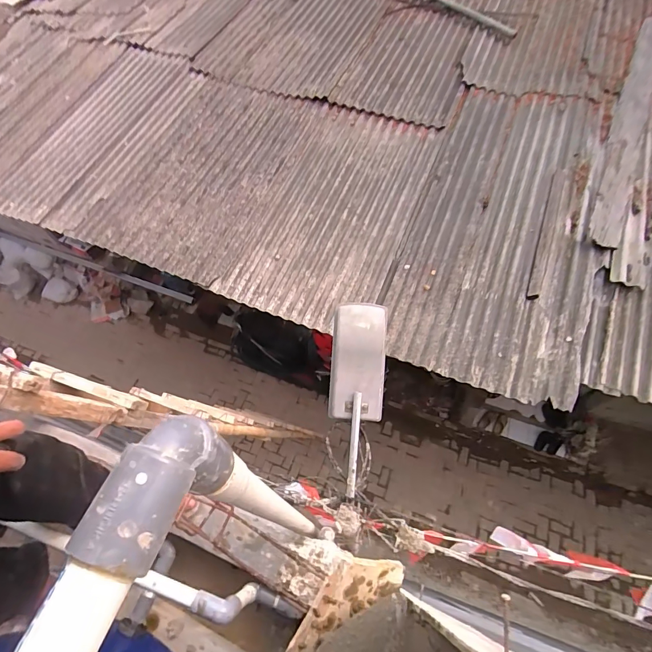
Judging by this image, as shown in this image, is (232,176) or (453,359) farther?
(232,176)

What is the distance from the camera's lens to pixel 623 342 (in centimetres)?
180.3

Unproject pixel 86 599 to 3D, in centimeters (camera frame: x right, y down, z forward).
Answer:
(-9.0, 10.2, 13.9)

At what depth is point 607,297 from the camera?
1.876 m

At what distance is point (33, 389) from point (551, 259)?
2.246 metres

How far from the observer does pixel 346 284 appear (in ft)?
6.810

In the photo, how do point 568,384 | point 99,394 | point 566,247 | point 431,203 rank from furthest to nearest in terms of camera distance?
point 431,203 > point 566,247 > point 568,384 > point 99,394

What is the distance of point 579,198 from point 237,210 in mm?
2029

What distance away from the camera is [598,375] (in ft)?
5.808

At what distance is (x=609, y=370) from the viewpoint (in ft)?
5.816

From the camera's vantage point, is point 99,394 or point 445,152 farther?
point 445,152

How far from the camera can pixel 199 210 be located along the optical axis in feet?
7.623

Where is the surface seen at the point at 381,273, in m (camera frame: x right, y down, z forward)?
(0.316, -0.300, 2.115)

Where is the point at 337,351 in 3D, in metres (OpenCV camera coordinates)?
(0.030, 0.066, 0.966)

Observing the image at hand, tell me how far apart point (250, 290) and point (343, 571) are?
169.8 centimetres

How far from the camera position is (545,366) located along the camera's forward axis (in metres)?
1.823

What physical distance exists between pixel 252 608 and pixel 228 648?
0.088m

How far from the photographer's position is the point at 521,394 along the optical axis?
1740mm

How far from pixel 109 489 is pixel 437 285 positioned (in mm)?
2030

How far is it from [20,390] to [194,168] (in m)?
1.965

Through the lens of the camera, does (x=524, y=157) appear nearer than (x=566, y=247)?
No

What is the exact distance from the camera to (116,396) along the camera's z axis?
1.224 metres

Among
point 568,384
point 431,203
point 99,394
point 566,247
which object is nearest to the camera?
point 99,394
